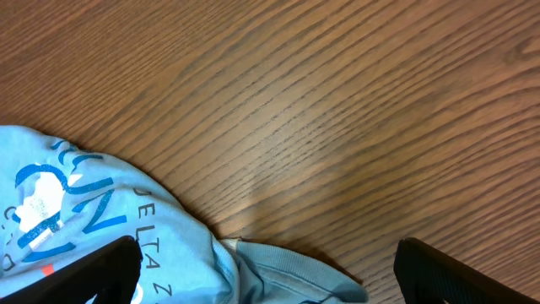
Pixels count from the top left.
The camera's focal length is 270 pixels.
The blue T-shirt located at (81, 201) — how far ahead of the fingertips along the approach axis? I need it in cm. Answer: 8.8 cm
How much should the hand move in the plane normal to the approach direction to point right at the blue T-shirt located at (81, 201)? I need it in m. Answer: Left by 0.133 m, then down by 0.042 m
